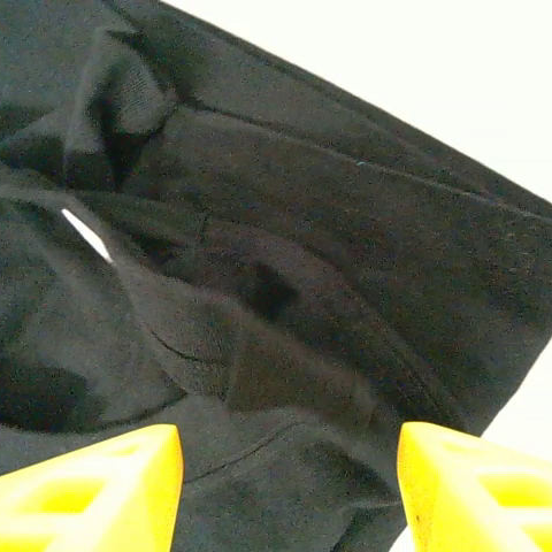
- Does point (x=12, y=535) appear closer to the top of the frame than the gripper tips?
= no
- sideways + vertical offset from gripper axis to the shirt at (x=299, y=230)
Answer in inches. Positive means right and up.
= +0.2, +0.8
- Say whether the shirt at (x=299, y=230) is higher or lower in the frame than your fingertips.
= higher
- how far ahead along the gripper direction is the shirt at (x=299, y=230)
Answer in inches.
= 2.9
